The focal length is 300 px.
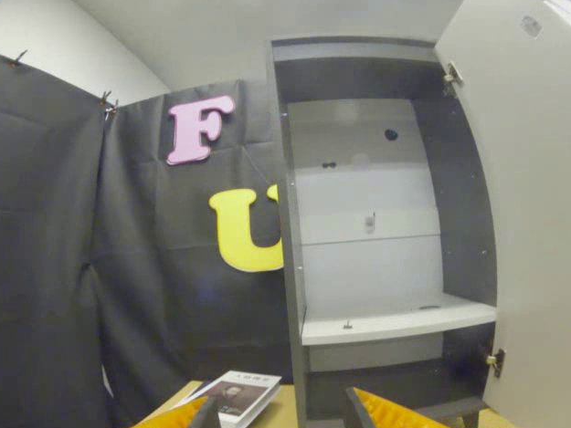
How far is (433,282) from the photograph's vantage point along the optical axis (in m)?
0.751

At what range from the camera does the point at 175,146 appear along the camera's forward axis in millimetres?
1232

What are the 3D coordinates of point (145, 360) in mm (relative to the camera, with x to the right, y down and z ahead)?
(-579, 664, 952)

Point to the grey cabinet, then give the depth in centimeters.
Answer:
(372,225), 79.9 centimeters

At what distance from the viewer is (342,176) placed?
32.93 inches

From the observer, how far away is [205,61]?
2642 mm

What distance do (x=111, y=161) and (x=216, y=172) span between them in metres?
0.542

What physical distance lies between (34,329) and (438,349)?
52.24 inches

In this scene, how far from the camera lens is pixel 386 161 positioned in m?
0.831

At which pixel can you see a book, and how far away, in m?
(237,398), 0.607 m

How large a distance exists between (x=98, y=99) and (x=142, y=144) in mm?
510

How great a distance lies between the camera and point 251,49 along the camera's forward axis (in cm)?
252.2

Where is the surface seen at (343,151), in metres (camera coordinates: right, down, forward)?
(0.171, -0.215, 0.850)

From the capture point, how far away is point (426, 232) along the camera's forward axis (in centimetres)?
77.6

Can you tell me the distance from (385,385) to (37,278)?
46.08 inches

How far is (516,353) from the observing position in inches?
13.06

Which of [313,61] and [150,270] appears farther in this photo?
[150,270]

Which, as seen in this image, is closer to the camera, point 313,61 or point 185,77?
point 313,61
